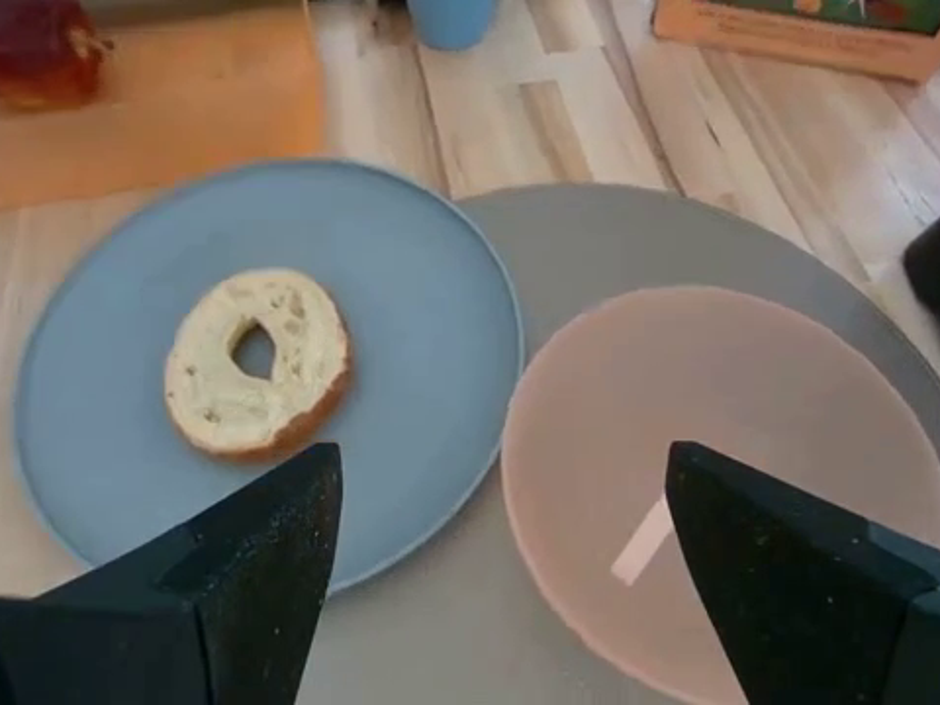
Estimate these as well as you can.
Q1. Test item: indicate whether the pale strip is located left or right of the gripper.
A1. right

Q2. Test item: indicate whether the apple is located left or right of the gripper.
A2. left

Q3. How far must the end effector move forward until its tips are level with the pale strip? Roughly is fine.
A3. about 6 inches

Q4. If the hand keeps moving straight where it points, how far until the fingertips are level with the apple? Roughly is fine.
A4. about 13 inches

